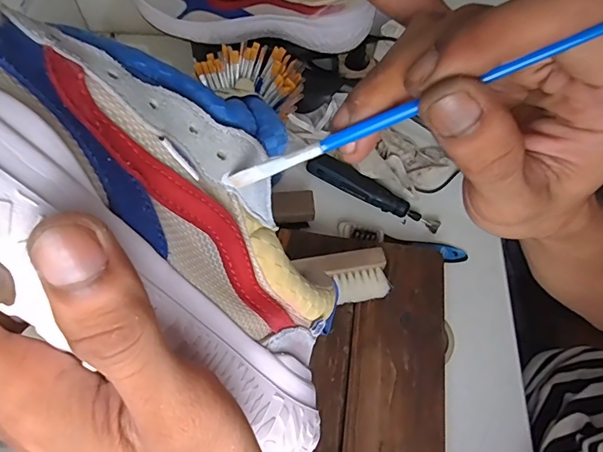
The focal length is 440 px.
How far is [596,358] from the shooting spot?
53.5 centimetres

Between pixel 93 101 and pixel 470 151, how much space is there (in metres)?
0.118

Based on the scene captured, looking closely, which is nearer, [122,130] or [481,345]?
[122,130]

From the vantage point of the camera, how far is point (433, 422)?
412mm

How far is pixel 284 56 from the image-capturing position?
467 millimetres

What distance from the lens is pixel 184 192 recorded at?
0.518ft

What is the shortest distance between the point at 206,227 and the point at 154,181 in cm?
2.8

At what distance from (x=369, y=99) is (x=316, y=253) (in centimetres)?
29.9

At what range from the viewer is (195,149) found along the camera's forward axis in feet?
0.553

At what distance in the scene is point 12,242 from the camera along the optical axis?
95 mm

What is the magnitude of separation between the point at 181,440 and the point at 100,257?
5.4 centimetres

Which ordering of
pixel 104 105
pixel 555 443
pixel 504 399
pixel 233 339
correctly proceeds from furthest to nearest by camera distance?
pixel 504 399 → pixel 555 443 → pixel 233 339 → pixel 104 105

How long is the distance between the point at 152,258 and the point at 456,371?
441 mm

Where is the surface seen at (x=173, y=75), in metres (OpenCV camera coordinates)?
(-0.052, -0.061, 0.176)

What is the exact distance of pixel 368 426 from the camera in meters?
0.404

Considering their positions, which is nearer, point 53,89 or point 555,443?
point 53,89

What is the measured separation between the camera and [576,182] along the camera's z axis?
0.564 feet

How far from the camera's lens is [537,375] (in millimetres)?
536

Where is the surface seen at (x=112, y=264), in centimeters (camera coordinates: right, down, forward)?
(-4.5, 0.9, 10.1)

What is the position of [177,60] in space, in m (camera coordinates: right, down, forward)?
(-0.215, -0.285, 0.750)

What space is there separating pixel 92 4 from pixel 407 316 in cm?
63.1

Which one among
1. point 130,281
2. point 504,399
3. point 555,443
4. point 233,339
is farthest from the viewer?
point 504,399

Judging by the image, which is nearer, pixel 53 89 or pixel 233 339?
pixel 53 89
